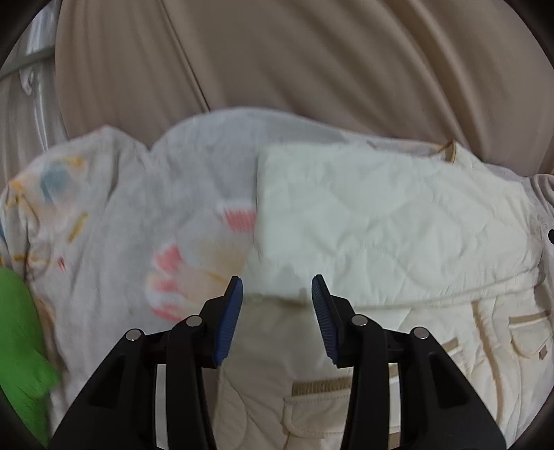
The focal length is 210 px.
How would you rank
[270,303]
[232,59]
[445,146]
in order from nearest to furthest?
[270,303] → [232,59] → [445,146]

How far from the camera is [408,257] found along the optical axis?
0.174 meters

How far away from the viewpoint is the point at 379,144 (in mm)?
355

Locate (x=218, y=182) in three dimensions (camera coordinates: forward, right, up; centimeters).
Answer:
(29.0, -8.2, 6.0)

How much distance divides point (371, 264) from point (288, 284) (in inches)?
3.01

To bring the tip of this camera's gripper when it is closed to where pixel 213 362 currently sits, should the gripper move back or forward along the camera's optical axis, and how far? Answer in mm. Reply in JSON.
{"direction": "back", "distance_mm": 71}

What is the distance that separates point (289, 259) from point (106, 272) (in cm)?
24.8

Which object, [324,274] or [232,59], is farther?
[232,59]

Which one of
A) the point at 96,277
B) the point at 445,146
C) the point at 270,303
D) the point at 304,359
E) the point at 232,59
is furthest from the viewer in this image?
the point at 445,146

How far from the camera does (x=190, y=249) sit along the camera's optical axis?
239 mm

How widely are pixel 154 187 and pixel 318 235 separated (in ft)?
0.859

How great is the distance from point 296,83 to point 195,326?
1.236ft

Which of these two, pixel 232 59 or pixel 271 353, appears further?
pixel 232 59

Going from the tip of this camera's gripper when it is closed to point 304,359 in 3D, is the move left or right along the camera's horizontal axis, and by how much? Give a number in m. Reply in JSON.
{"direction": "right", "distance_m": 0.022}

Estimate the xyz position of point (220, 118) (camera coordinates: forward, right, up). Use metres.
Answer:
(0.335, -0.098, 0.189)

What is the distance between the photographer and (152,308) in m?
0.194

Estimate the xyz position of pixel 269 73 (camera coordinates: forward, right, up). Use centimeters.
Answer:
(30.0, -1.2, 26.2)

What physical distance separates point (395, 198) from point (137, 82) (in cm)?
50.1

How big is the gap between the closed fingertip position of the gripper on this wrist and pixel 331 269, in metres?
0.067

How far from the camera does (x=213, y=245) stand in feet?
0.794

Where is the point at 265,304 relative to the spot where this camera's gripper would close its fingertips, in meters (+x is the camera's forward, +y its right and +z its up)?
(0.041, -0.009, -0.032)

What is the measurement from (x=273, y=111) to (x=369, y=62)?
196 millimetres

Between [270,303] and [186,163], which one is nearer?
[270,303]

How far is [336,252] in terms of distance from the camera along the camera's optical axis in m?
0.185

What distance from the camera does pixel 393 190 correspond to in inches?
8.10

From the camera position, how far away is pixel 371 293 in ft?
0.533

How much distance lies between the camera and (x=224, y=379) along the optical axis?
14.0cm
